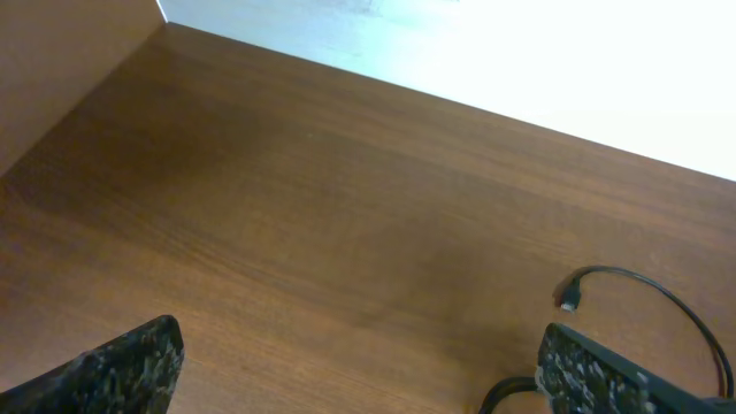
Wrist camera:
From the lens, the surface at (355, 385) is about 0.416 m away.
The estimated depth of the surface at (518, 143) from the camera is 0.624 m.
Given the surface at (179, 388) and the surface at (124, 238), the farther one from the lens is the surface at (124, 238).
Between the surface at (362, 84) and the surface at (124, 238), the distance is 0.445 m.
Seen from the camera, the surface at (64, 129) lies at a depth of 0.569 m.
Measured point to point, the surface at (355, 385) and the surface at (518, 143) are 0.456 m apart.
